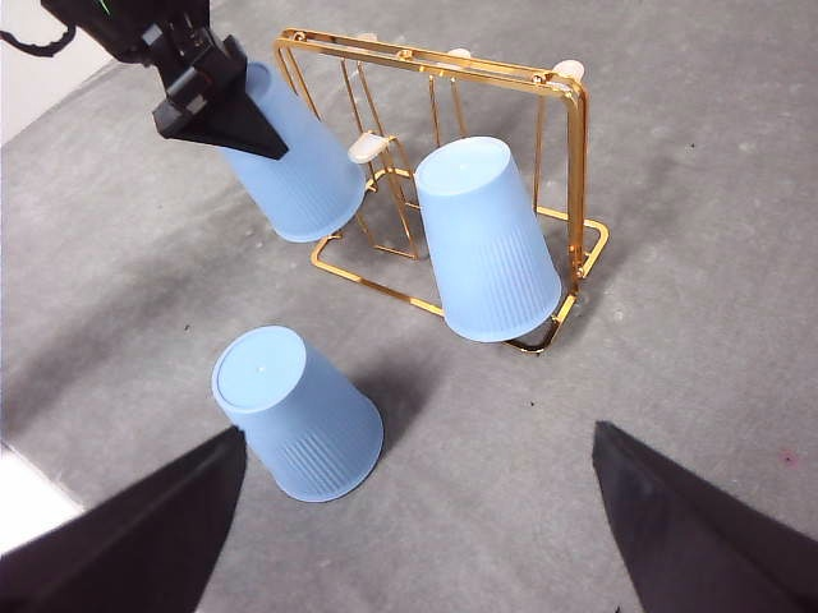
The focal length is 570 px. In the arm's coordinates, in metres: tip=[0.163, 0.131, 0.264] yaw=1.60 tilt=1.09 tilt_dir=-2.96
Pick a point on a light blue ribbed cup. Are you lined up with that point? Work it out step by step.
Light blue ribbed cup: pixel (311, 427)
Where the gripper would land if lowered straight down: below the image
Gap right in the image: about -0.111 m
Gap up in the image: about 0.101 m
Image right, in the arm's axes = (cos(yaw), sin(yaw)) = (cos(1.60), sin(1.60)) = (-0.029, 1.000)
Image up, in the arm's axes = (-sin(yaw), cos(yaw)) = (-1.000, -0.029)
Move = gap right * image right + gap up * image up = -0.111 * (-0.029, 1.000) + 0.101 * (-1.000, -0.029) = (-0.098, -0.114) m
Goal = tip + move = (0.163, 0.131) + (-0.098, -0.114) = (0.065, 0.017) m
Length of the move = sqrt((-0.098)^2 + (-0.114)^2) = 0.150 m
Lined up (within 0.02 m)? 0.150 >= 0.02, so no
